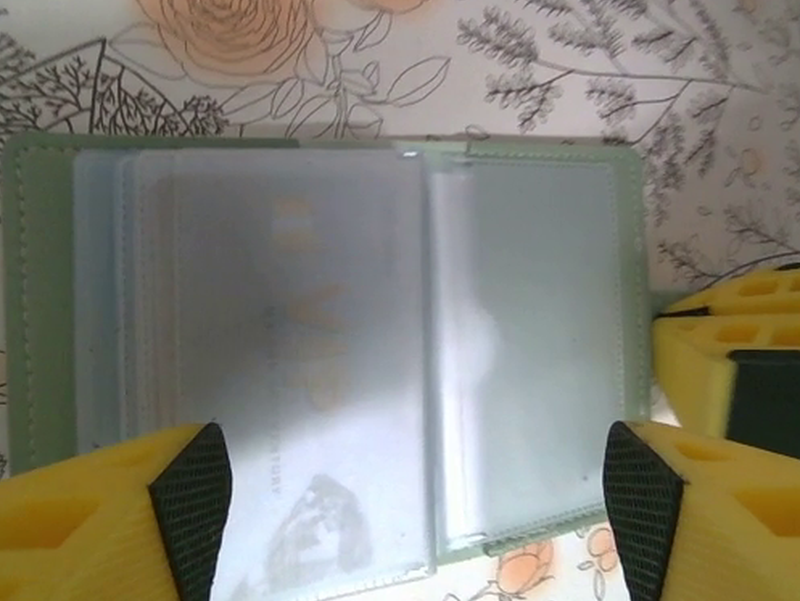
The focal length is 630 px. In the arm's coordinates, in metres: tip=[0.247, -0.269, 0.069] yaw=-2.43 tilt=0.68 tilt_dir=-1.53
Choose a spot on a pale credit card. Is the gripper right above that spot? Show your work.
Pale credit card: pixel (306, 318)
Where the gripper would land: (306, 387)
Gap right in the picture: about 0.000 m
Gap up in the picture: about 0.016 m
Picture right, in the arm's axes = (cos(yaw), sin(yaw)) = (cos(-2.43), sin(-2.43)) = (-0.757, -0.653)
Picture up, in the arm's axes = (-sin(yaw), cos(yaw)) = (0.653, -0.757)
Move = gap right * picture right + gap up * picture up = 0.000 * (-0.757, -0.653) + 0.016 * (0.653, -0.757) = (0.010, -0.012) m
New position = tip + move = (0.247, -0.269) + (0.010, -0.012) = (0.257, -0.281) m
Length of the move = sqrt(0.010^2 + (-0.012)^2) = 0.016 m
Lined up (within 0.02 m)? 0.016 < 0.02, so yes
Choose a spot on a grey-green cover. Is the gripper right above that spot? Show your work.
Grey-green cover: pixel (42, 300)
Where the gripper would land: (306, 387)
Gap right in the picture: about -0.054 m
Gap up in the picture: about 0.022 m
Picture right, in the arm's axes = (cos(yaw), sin(yaw)) = (cos(-2.43), sin(-2.43)) = (-0.757, -0.653)
Picture up, in the arm's axes = (-sin(yaw), cos(yaw)) = (0.653, -0.757)
Move = gap right * picture right + gap up * picture up = -0.054 * (-0.757, -0.653) + 0.022 * (0.653, -0.757) = (0.055, 0.019) m
New position = tip + move = (0.247, -0.269) + (0.055, 0.019) = (0.302, -0.250) m
Length of the move = sqrt(0.055^2 + 0.019^2) = 0.058 m
Lined up (within 0.02 m)? 0.058 >= 0.02, so no
